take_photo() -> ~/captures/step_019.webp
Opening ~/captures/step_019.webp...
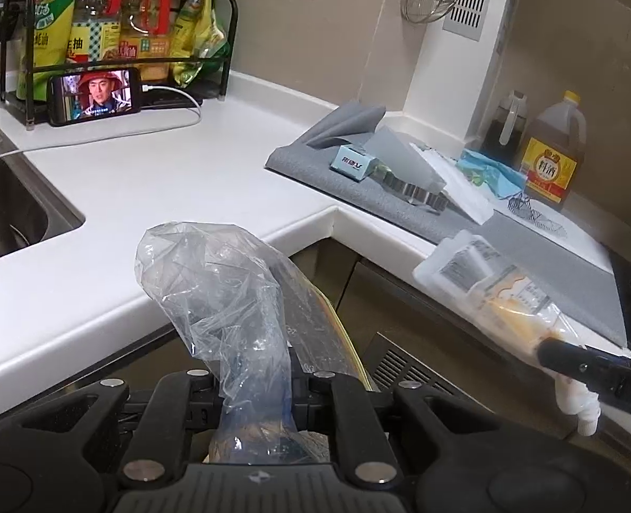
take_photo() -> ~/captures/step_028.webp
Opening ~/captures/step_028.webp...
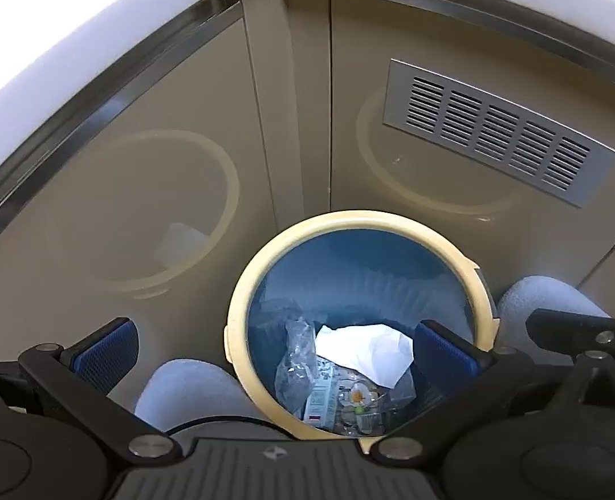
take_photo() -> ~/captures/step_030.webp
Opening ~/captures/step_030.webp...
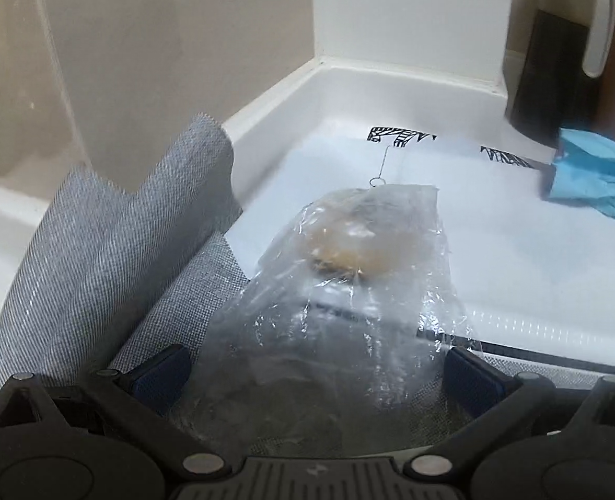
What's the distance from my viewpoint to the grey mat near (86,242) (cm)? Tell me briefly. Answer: I'd say 11.8 cm.
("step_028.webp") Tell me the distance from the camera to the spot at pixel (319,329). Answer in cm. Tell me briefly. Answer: The camera is 64.2 cm from the spot at pixel (319,329).
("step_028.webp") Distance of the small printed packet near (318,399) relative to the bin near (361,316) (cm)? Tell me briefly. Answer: Straight line: 14.3 cm.
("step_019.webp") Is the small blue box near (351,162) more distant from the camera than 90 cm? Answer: no
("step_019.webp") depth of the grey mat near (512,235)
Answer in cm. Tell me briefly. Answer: That's 51.6 cm.
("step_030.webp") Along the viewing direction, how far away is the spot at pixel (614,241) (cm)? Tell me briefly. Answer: Close to 18.5 cm.
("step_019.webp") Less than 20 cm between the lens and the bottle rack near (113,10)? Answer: no
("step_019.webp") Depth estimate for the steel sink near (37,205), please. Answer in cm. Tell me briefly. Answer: Approximately 31.2 cm.
